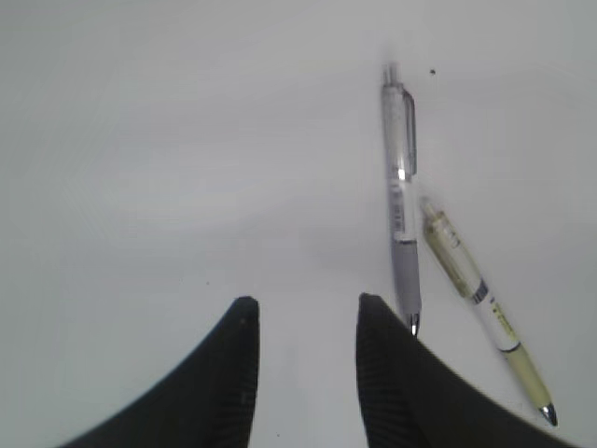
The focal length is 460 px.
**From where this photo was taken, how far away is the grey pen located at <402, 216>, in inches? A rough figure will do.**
9

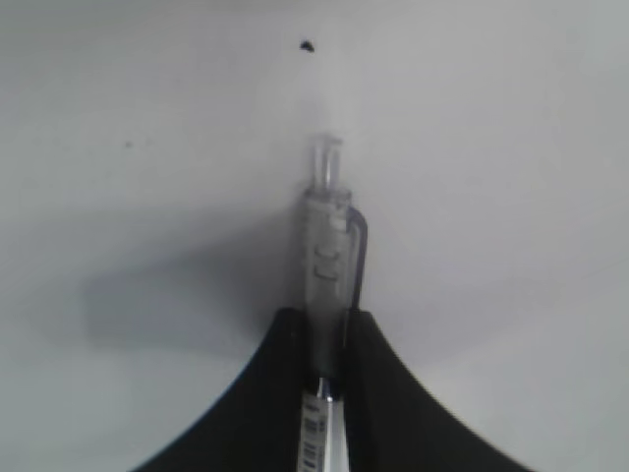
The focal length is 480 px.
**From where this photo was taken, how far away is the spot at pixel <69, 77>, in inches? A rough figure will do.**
4

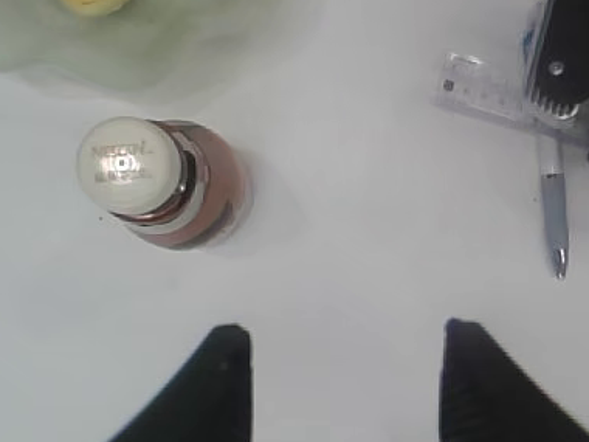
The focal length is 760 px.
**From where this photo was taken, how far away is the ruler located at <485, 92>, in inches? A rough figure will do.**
16

